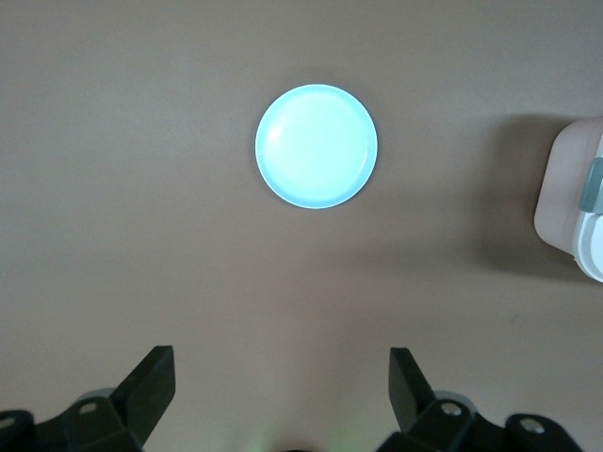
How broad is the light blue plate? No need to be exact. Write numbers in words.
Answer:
one hundred eighty-six millimetres
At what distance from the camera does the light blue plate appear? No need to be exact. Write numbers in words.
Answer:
five hundred sixty-four millimetres
